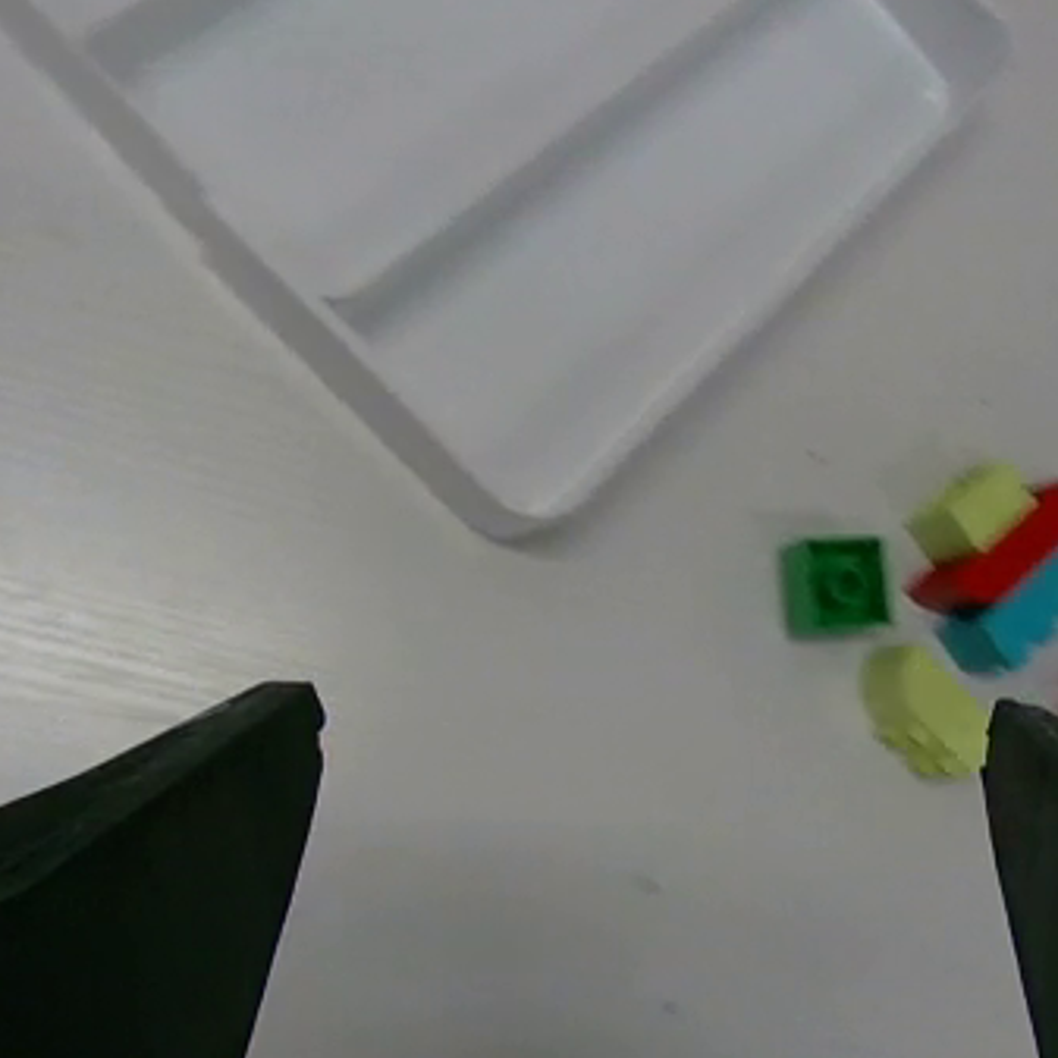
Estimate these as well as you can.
In this image, is the green lego near (836, 579) narrower than 5.9 cm?
yes

How far into the scene is the white tray, counting from the camera? Tell me briefly.
Looks like 41.5 cm.

Tell me the distance from the camera to the green lego near (836, 579). Tell me briefly.
42.5 cm or so.

So how far away from us is the yellow-green brick near (984, 507) in this picture? Tell me briefly.
Around 43.1 cm.

